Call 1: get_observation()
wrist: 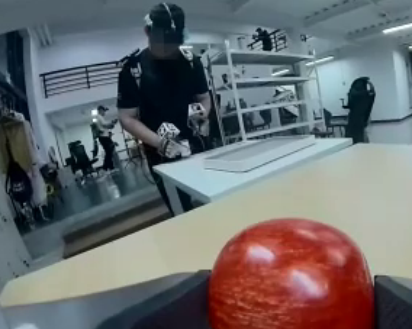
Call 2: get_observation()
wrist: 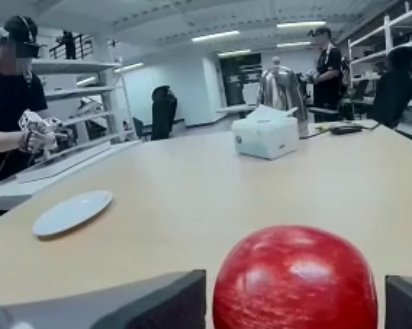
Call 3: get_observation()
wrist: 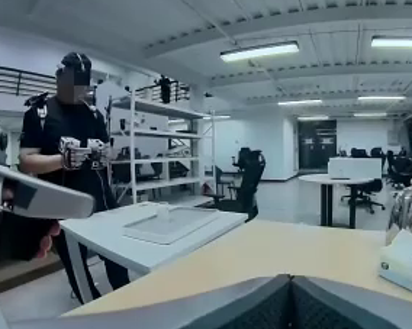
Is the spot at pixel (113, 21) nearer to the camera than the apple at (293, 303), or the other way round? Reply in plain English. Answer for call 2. the apple at (293, 303)
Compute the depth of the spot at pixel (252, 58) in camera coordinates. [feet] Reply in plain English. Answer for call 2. Its depth is about 16 feet.
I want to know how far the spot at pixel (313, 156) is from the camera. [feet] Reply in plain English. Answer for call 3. 16 feet or so.
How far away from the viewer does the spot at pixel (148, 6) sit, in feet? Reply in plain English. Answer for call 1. It's roughly 9 feet from the lens.
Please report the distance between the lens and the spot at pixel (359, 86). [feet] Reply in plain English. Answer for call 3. 13 feet from the camera.
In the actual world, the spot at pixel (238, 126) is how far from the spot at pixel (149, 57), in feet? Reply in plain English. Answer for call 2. 20 feet
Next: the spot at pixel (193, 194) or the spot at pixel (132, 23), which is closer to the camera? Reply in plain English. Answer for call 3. It's the spot at pixel (132, 23).
